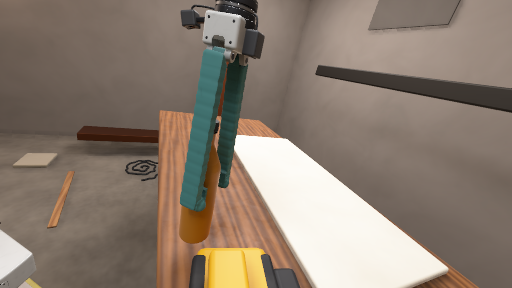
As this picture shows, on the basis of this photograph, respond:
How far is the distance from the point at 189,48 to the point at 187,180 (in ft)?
8.633

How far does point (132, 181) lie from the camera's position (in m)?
1.882

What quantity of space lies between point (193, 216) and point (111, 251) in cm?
124.8

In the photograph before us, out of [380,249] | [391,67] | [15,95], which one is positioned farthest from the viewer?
[15,95]

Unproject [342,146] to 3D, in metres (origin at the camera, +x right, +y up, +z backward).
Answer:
(1.007, -0.029, -2.297)

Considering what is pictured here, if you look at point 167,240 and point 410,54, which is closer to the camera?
point 167,240

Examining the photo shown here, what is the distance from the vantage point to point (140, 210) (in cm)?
158.2

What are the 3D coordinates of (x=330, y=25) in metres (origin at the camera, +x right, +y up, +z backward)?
(0.955, 1.519, -2.528)

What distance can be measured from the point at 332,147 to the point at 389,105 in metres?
0.770

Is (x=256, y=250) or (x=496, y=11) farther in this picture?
(x=496, y=11)

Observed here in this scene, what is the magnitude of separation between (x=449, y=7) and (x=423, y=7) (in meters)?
0.191

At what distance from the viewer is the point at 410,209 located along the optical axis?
1.666 meters

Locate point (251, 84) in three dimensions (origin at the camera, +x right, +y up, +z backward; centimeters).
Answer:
(-7.0, 92.0, -305.0)

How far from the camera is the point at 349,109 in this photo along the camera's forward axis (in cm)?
223.1

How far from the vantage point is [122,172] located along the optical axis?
197.3 cm

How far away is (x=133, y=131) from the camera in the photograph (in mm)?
2295

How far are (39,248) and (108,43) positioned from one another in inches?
80.59

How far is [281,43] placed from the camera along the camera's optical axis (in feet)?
9.755

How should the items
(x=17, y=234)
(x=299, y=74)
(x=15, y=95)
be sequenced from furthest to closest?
(x=299, y=74) → (x=15, y=95) → (x=17, y=234)

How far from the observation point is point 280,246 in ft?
1.816

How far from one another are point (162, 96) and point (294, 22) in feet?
7.145

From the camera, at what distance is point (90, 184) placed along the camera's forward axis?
172.5cm
